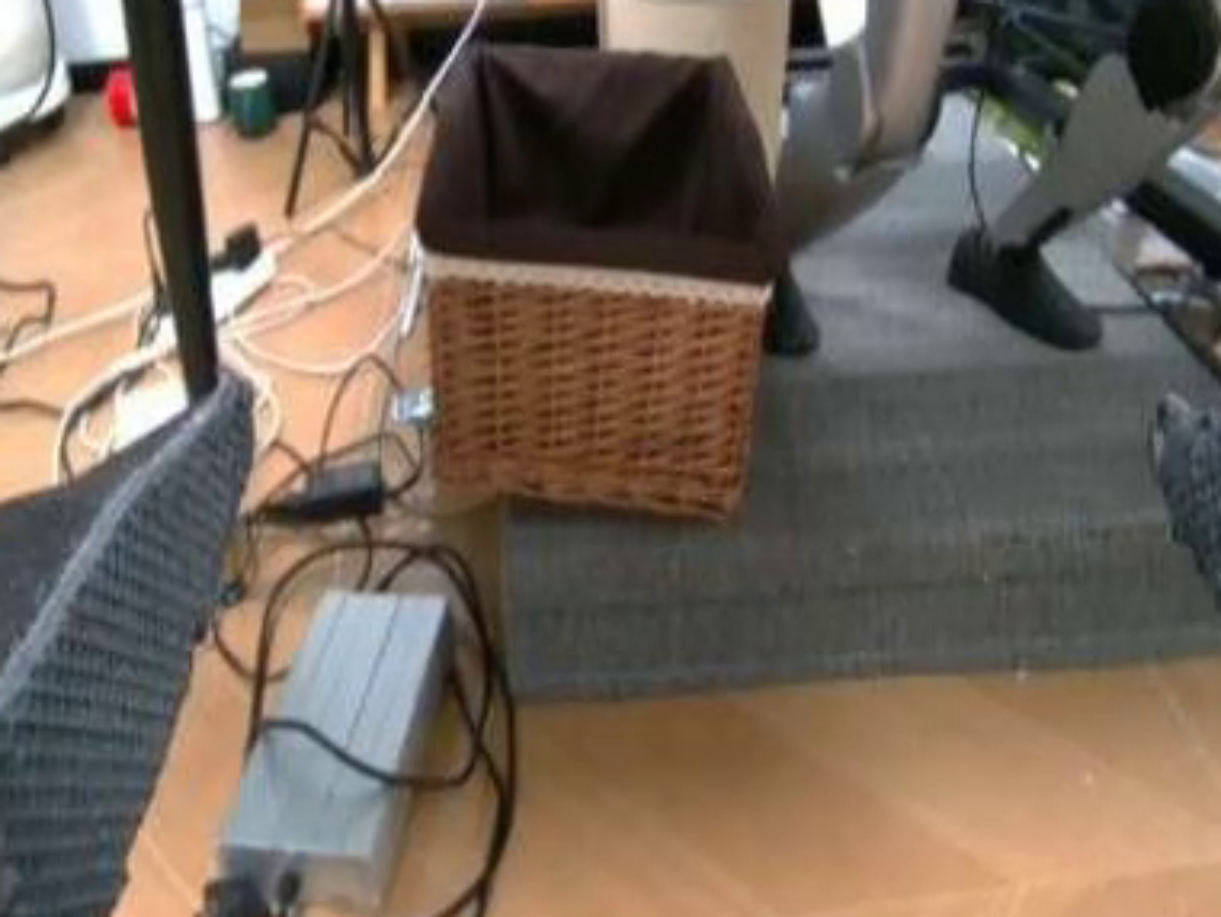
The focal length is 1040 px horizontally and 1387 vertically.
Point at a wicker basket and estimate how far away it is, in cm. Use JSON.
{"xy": [594, 386], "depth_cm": 93.8}
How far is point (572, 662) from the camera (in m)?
0.98
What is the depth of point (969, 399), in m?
1.11
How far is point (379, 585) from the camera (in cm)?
110.3
